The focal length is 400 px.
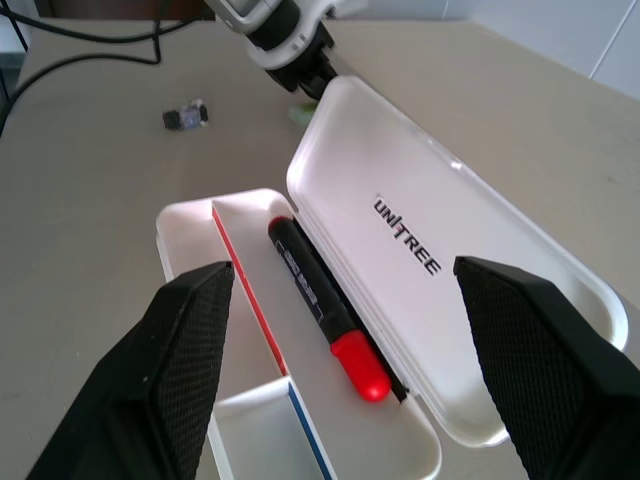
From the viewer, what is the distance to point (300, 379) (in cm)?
19.7

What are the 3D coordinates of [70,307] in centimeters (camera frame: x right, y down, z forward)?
(-13.5, 3.8, 21.6)

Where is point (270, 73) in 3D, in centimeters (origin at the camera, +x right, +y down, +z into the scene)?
(-3.9, -14.7, 34.8)

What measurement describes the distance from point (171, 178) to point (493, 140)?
1.080 feet

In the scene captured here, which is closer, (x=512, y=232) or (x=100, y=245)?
(x=512, y=232)

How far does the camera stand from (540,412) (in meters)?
0.066

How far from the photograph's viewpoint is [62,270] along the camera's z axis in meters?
0.233

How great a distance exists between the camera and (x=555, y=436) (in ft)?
0.205

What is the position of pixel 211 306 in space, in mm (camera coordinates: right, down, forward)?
(-22, 14, 84)

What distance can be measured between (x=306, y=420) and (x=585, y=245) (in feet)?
0.873

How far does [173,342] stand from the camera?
0.210ft

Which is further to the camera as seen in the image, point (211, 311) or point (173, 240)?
point (173, 240)

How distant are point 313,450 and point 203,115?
305 mm

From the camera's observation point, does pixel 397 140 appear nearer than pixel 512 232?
No

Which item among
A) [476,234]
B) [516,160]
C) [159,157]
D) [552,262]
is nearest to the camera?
[552,262]

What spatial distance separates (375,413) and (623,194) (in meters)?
0.344

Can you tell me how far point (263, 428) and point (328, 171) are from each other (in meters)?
0.151

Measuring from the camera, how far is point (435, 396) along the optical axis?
0.179 metres

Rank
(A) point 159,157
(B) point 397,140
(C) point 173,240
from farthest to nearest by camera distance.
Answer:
(A) point 159,157, (C) point 173,240, (B) point 397,140

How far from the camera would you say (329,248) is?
0.792 feet

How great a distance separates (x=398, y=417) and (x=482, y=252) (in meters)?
0.087

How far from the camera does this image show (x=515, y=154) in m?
0.403

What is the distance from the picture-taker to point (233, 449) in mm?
170
